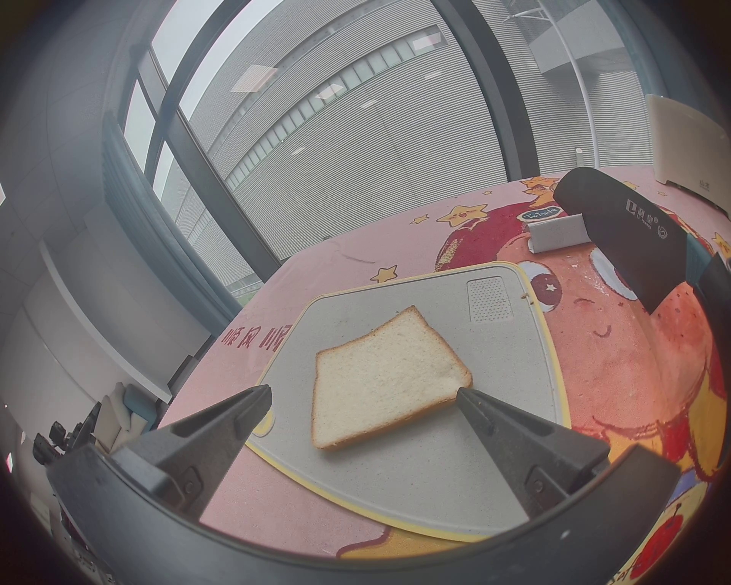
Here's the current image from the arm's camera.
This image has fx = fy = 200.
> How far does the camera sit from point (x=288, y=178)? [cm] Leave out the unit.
89.3
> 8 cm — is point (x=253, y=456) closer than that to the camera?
No
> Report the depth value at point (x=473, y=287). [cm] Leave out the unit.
16.0
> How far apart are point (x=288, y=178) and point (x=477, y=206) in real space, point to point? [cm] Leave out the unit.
95.0
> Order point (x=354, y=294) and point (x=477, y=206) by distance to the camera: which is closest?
point (x=354, y=294)
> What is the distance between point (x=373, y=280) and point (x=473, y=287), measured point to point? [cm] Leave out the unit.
12.7
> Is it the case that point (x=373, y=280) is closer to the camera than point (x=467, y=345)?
No
